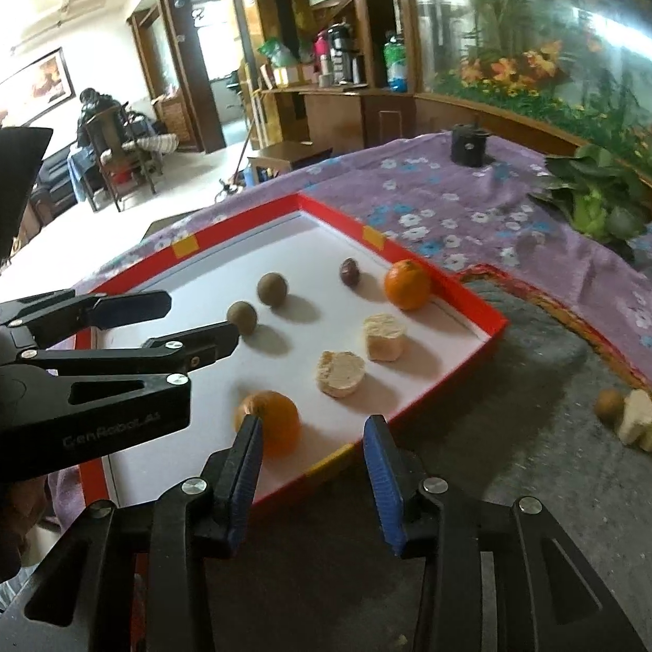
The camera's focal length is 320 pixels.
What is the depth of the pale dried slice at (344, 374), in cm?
17.3
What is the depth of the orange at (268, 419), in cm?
16.2
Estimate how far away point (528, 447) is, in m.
0.15
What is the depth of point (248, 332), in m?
0.22
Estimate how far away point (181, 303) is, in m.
0.26
